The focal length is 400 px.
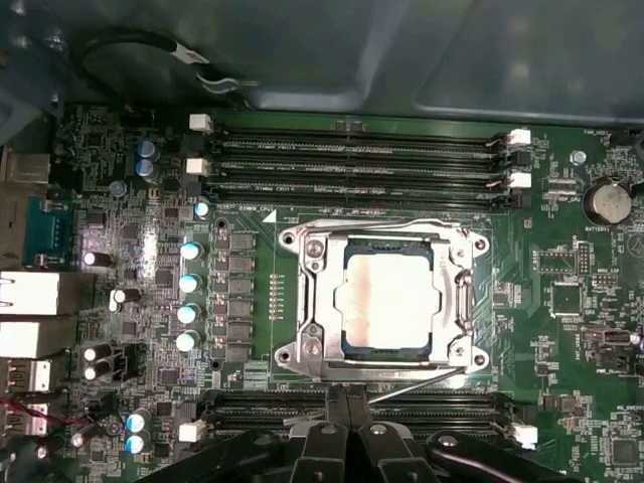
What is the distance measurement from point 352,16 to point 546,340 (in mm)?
171

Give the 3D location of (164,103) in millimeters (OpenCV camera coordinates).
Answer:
(-75, -69, 191)

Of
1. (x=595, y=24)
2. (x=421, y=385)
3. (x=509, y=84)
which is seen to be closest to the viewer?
(x=595, y=24)

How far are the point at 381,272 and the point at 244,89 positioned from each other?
0.105m

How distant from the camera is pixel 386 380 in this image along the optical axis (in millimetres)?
188

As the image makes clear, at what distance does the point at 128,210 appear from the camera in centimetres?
18.8

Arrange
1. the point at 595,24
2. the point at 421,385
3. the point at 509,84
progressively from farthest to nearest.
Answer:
the point at 421,385
the point at 509,84
the point at 595,24

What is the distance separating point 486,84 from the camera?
167 millimetres

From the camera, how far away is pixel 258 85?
17.7 cm

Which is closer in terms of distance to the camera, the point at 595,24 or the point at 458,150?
the point at 595,24

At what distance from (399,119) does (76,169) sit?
0.156 meters

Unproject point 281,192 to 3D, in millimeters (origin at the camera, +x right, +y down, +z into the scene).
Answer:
(-19, -26, 189)

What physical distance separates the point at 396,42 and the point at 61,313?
16.6cm

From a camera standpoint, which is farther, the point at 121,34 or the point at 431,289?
the point at 431,289

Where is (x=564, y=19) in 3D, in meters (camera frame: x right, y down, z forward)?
(0.076, -0.072, 0.124)

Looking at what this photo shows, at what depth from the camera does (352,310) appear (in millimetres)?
183

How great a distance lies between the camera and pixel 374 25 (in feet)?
0.433

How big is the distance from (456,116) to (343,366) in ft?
0.438

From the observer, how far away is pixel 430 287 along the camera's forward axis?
186 mm

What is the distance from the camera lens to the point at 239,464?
9.4 cm

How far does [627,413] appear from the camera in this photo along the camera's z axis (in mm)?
195

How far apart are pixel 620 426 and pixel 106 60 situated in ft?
0.926
